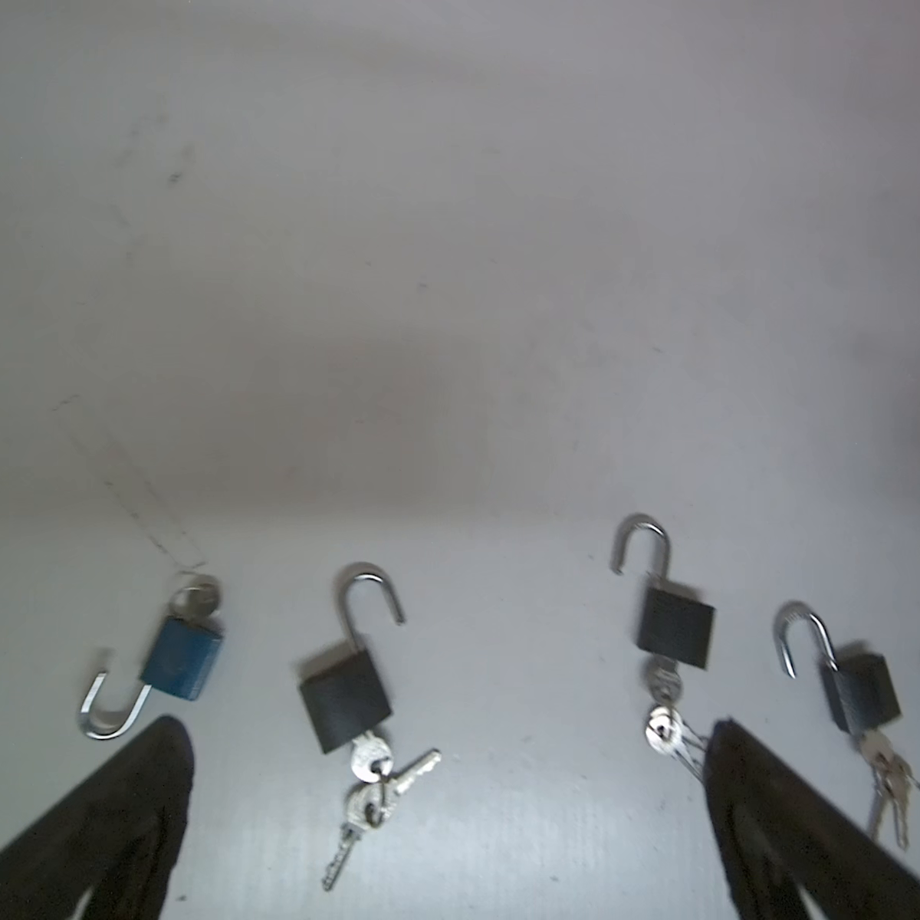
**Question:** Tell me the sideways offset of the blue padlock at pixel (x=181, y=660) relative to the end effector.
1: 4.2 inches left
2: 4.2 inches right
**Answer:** 1: 4.2 inches left

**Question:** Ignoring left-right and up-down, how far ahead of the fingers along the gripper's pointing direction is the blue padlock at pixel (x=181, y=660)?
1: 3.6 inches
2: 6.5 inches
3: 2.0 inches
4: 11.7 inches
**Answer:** 1: 3.6 inches

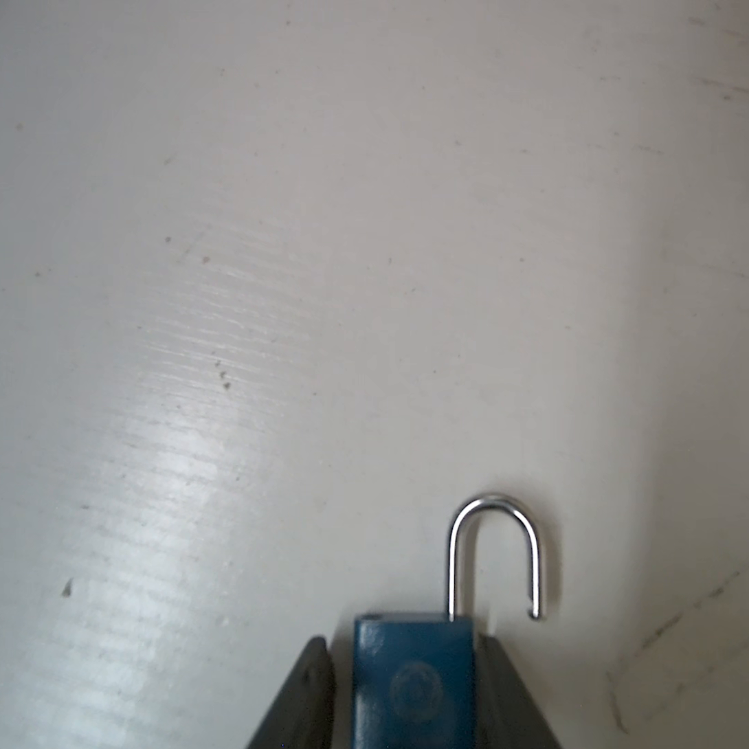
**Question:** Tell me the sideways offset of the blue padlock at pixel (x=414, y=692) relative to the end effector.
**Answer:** 0.1 inches right

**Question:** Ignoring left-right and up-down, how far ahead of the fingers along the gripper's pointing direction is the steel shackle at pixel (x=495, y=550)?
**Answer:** 0.7 inches

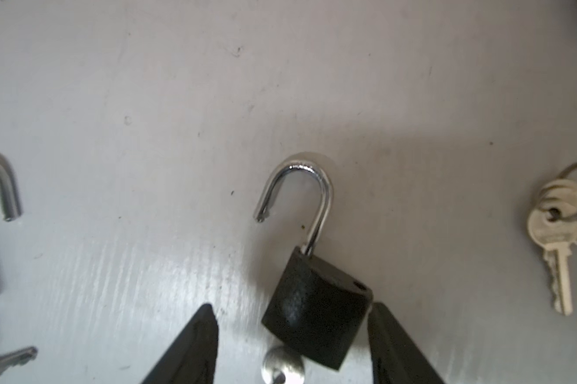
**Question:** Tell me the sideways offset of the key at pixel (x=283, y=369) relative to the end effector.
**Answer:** 0.1 inches left

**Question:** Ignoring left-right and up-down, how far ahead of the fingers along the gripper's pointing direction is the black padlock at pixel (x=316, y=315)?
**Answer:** 0.2 inches

